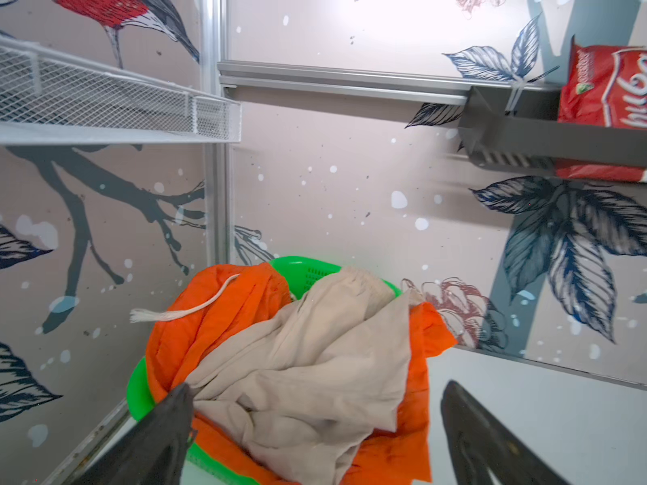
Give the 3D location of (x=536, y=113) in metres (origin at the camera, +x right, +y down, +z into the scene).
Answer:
(0.300, -0.171, 0.389)

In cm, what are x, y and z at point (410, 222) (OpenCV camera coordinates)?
(16.6, -3.7, 52.5)

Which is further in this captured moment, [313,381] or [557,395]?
[557,395]

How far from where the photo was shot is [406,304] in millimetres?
365

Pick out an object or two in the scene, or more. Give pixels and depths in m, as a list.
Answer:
- loose white drawstring [174,315]: 0.314 m

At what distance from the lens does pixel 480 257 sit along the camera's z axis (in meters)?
0.524

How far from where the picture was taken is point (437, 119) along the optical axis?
46.2 centimetres

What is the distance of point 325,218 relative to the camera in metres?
0.548

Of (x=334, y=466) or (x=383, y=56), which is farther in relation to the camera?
(x=383, y=56)

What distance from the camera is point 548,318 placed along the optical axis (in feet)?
1.748

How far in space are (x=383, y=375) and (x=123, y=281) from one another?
0.360m

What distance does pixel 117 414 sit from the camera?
0.388 m

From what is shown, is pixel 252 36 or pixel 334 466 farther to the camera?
pixel 252 36

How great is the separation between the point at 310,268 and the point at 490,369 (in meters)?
0.361

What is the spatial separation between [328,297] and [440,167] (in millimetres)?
297

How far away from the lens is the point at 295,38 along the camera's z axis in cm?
45.1

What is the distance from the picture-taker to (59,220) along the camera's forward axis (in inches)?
11.04

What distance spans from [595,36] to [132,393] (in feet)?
2.387
